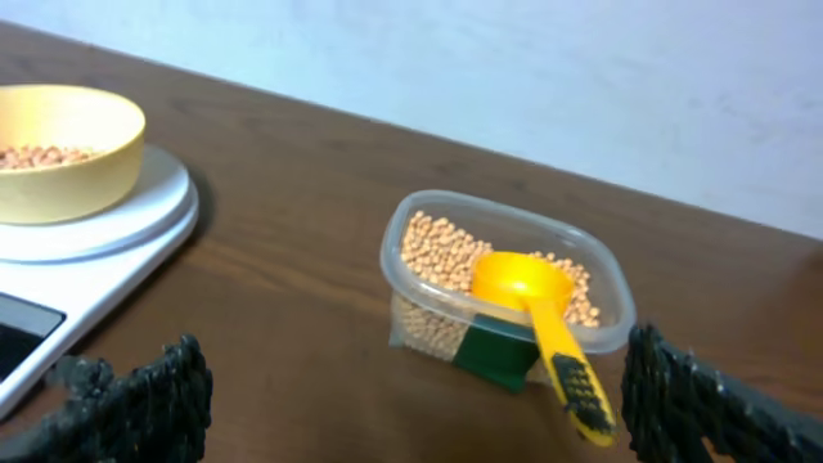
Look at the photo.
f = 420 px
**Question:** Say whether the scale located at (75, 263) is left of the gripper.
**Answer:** yep

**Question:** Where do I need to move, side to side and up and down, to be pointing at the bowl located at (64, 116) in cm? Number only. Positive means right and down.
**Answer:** (-25.3, -2.1)

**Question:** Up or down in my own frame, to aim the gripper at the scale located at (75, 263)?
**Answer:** down

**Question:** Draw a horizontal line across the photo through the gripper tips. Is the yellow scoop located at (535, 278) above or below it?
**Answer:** above

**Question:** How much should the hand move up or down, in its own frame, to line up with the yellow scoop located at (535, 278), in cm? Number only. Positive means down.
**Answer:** 7.4

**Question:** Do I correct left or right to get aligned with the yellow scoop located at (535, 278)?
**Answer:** right

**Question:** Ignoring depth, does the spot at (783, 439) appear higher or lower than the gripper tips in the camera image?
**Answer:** lower

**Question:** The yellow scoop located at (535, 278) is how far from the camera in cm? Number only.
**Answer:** 27.8

